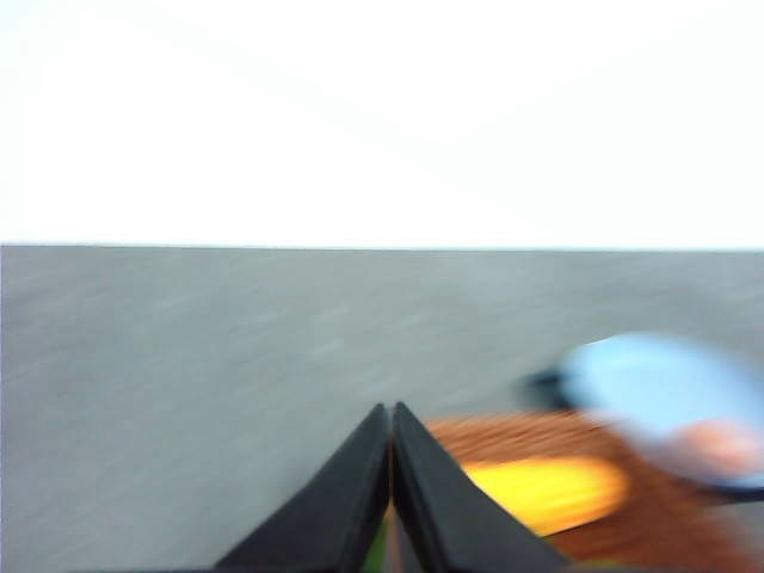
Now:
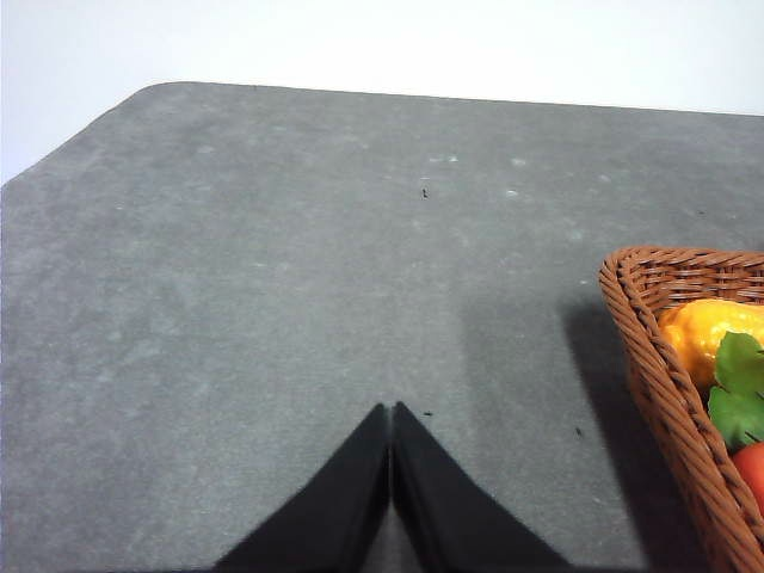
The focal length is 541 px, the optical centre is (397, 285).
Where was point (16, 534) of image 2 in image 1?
out of view
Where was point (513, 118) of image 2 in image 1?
[326, 263]
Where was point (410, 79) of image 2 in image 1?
[229, 230]
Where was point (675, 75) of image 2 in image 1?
[455, 219]
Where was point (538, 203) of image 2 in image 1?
[343, 357]
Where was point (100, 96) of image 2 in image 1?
out of view
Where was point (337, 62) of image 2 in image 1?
[155, 219]
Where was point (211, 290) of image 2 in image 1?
[19, 506]
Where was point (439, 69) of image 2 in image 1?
[256, 222]
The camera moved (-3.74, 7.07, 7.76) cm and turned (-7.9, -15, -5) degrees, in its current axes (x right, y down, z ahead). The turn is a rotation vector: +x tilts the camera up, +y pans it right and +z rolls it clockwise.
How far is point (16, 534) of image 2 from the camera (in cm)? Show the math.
In image 1: out of view, so can't triangulate
Estimated depth ≈ 21.3 cm
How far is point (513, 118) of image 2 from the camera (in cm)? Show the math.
In image 1: (326, 263)
Lens distortion: small
Without the rotation = (326, 263) rotated by (7.9, 15, 5) degrees = (474, 187)
Parallax in y = 187 - 118 = 69 px
Pixels from centre = 187 - 285 = -98 px
Depth = (focal length · move down - pixels from centre · move ahead) / parallax = (541 · 7.07 - (-98) · 7.76) / 69 = (3824.87 - (-760.48)) / 69 = 4585.35 / 69 = 66.5 cm
